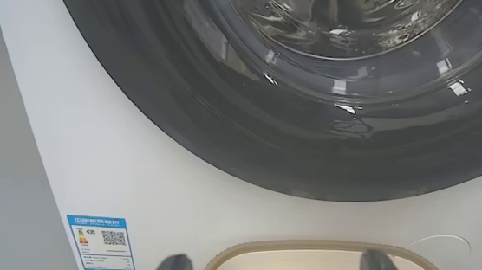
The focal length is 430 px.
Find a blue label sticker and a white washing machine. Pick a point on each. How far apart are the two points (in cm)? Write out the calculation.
Blue label sticker: at (101, 239), depth ≈ 51.8 cm
White washing machine: at (325, 61), depth ≈ 41.7 cm
Offset across the image ≈ 31.9 cm
Depth offset = 51.8 − 41.7 = 10.1 cm
Straight-line distance = √(offset across the image² + depth offset²) = √(31.9² + 10.1²) = 33.5 cm
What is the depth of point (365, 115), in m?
0.401
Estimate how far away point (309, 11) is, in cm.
39.9
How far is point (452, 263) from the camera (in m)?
0.601
